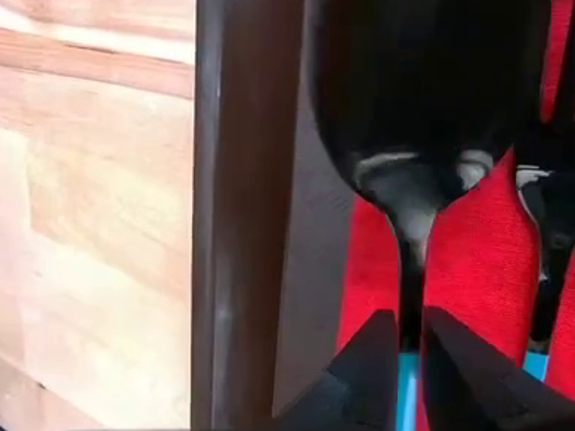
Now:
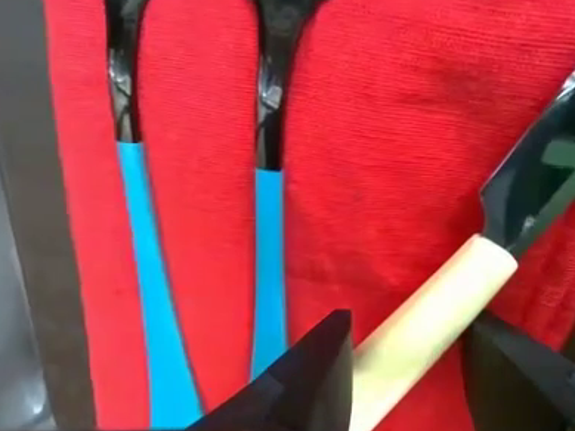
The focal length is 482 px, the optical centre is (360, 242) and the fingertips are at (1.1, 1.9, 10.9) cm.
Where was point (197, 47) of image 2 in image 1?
[479, 265]
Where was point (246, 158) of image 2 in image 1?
[518, 342]
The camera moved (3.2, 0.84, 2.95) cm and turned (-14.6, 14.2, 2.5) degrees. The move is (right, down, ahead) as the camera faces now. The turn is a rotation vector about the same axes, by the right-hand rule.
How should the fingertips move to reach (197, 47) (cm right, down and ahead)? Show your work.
In image 1: (479, 265)
Lens distortion: small
With the camera's turn undone = (479, 265) rotated by (14.6, -14.2, -2.5) degrees = (356, 139)
Shift in x = 356 - 197 = 159 px
Pixels from centre = 356 - 360 = -4 px
Depth = (focal length * move right - pixels from centre * move ahead) / shift = (482 * 3.2 - (-4) * 2.95) / 159 = (1542.4 - (-11.8)) / 159 = 1554.2 / 159 = 9.8 cm
Right of the camera = (x - centre x) * depth / focal length = (197 - 360) * 9.8 / 482 = -3.3 cm
Down from the camera = (y - centre y) * depth / focal length = (47 - 242) * 9.8 / 482 = -4.0 cm
Offset = (right, down, depth) - fingertips = (-3.3, -4.0, 9.8) - (1.1, 1.9, 10.9) = (-4.4, -5.9, -1.1) cm
Is that point where the fingertips would close? no
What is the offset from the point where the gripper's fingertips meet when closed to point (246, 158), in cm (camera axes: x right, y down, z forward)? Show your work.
In image 1: (518, 342)
Lens distortion: small
With the camera's turn undone = (518, 342) rotated by (14.6, -14.2, -2.5) degrees = (392, 211)
Shift in x = 392 - 246 = 146 px
Pixels from centre = 392 - 360 = 32 px
Depth = (focal length * move right - pixels from centre * move ahead) / shift = (482 * 3.2 - 32 * 2.95) / 146 = (1542.4 - 94.4) / 146 = 1448 / 146 = 9.9 cm
Right of the camera = (x - centre x) * depth / focal length = (246 - 360) * 9.9 / 482 = -2.3 cm
Down from the camera = (y - centre y) * depth / focal length = (158 - 242) * 9.9 / 482 = -1.7 cm
Offset = (right, down, depth) - fingertips = (-2.3, -1.7, 9.9) - (1.1, 1.9, 10.9) = (-3.4, -3.6, -1.0) cm
Is that point where the fingertips would close? no
